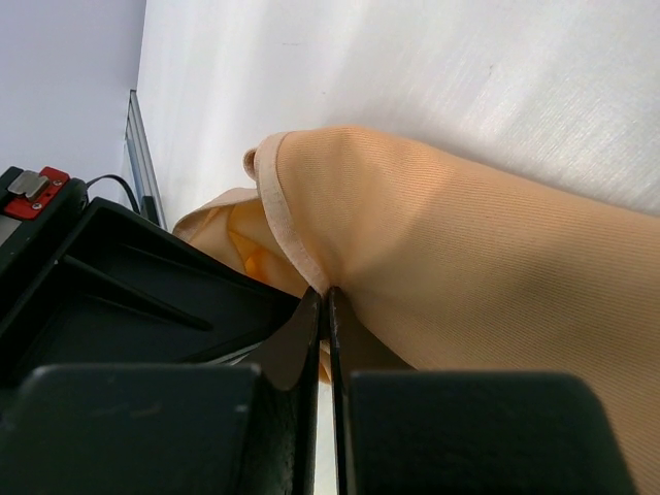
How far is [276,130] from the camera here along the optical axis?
20.2 centimetres

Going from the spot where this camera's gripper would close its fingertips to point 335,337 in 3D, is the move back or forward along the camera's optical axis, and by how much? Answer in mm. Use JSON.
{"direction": "back", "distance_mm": 52}

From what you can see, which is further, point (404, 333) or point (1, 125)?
point (1, 125)

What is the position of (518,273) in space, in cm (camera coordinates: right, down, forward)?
(4.2, 0.6, 9.0)

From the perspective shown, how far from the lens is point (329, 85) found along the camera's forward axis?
163 mm

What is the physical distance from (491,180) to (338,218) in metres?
0.05

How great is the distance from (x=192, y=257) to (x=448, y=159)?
3.62 inches

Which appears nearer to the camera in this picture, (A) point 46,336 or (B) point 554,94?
(B) point 554,94

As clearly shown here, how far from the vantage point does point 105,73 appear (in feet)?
1.80

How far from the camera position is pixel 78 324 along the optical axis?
12.2 cm

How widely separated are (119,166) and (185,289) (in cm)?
61.8

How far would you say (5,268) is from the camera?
103mm

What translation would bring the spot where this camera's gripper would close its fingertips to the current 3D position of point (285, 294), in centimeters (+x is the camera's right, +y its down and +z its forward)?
(-1.5, 0.0, 0.2)

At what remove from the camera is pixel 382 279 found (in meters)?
0.12

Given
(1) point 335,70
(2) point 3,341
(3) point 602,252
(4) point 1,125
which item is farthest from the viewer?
(4) point 1,125

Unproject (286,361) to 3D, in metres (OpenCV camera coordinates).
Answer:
(-0.009, 0.023, 0.082)

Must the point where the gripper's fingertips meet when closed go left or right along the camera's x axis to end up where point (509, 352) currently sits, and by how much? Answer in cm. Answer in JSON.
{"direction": "right", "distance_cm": 4.5}

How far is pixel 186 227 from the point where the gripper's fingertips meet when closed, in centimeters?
6.3

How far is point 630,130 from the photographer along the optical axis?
78mm

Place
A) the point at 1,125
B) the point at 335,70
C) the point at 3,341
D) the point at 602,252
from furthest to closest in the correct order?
the point at 1,125, the point at 335,70, the point at 3,341, the point at 602,252

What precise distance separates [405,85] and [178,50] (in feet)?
1.01

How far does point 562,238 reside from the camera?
8.3 centimetres

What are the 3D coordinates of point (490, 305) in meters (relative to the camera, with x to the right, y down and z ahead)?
(0.038, 0.014, 0.097)

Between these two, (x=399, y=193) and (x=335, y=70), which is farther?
(x=335, y=70)

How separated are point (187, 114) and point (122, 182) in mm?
280

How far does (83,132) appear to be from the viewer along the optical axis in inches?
23.44

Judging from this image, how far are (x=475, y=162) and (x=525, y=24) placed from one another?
0.03 meters
